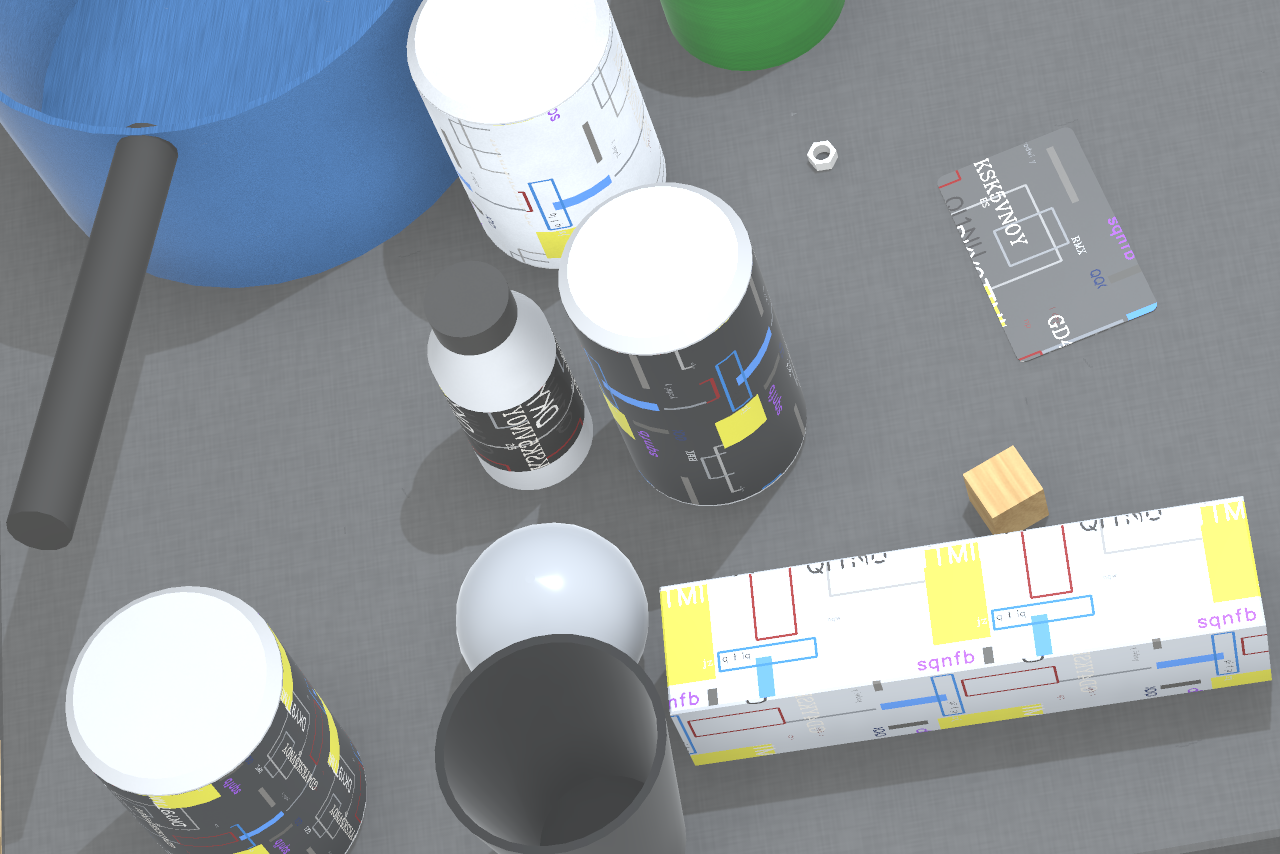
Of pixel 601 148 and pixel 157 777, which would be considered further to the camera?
pixel 601 148

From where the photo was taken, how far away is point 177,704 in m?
1.118

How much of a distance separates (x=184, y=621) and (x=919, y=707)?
9.74 inches

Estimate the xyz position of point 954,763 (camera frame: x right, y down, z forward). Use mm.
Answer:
(107, 114, 1172)

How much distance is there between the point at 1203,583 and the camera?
1133 mm

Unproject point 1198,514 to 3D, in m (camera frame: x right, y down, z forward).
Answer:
(0.186, 0.029, 1.145)

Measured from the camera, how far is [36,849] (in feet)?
4.029

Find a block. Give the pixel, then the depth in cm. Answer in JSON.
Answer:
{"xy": [1006, 493], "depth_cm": 119.2}

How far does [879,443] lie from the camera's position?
1.235 m

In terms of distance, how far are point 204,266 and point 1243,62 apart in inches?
15.65

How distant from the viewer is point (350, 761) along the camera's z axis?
1.191 meters

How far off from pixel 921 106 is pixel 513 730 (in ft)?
0.999

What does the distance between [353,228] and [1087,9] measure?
0.949 feet

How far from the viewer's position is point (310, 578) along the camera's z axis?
1257mm

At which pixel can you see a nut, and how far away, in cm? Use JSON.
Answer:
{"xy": [819, 149], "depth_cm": 129.5}

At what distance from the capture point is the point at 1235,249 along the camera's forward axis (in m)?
1.242

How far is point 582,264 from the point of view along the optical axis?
45.28 inches

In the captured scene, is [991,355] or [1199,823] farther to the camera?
[991,355]
